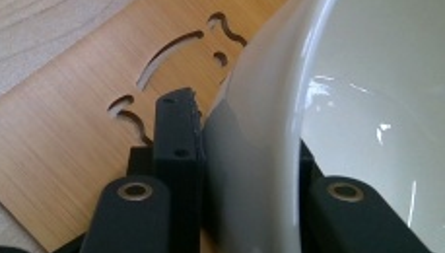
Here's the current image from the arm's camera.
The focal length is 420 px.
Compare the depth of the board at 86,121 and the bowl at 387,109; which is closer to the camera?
board
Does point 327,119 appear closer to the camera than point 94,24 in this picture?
No.
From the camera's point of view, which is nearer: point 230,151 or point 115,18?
point 230,151
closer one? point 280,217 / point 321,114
point 280,217
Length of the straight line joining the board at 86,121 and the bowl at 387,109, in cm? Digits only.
12.4
